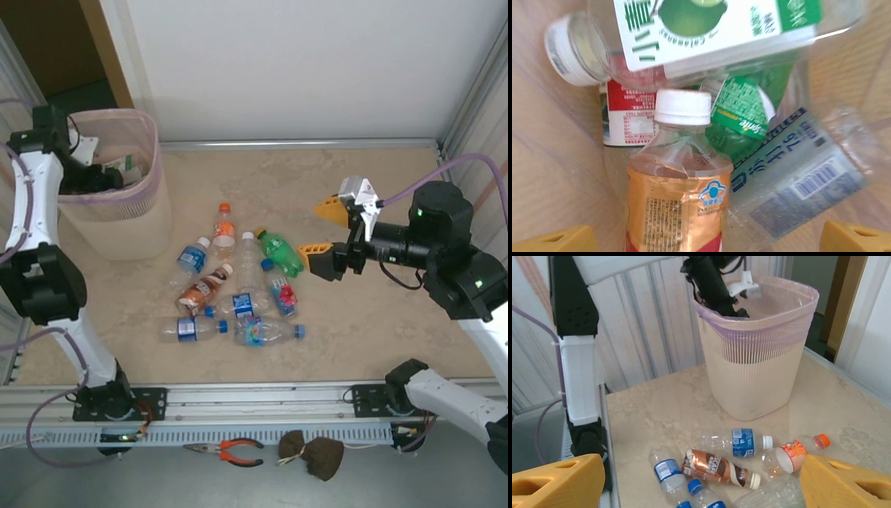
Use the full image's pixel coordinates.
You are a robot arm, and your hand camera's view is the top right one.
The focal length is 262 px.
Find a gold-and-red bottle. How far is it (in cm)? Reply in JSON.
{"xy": [676, 228], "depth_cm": 12.3}
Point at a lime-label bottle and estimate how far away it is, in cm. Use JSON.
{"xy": [713, 13], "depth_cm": 11.6}
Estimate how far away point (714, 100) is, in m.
0.161
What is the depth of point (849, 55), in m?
0.204
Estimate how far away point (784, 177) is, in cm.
16.3
